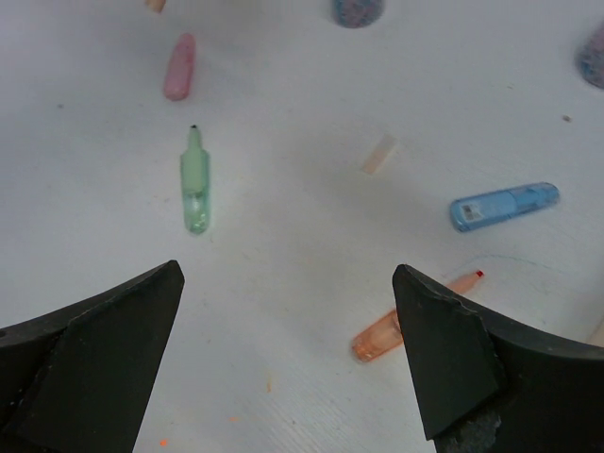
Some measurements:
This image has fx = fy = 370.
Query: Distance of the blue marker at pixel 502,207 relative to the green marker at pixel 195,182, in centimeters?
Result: ~27.0 cm
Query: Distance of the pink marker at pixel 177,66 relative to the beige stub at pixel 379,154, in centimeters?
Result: ~24.4 cm
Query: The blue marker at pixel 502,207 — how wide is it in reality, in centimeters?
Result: ~2.5 cm
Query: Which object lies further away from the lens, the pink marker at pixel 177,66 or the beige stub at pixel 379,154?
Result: the pink marker
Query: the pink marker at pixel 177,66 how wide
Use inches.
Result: ~1.1 in
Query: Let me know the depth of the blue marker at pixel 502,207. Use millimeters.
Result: ~295 mm
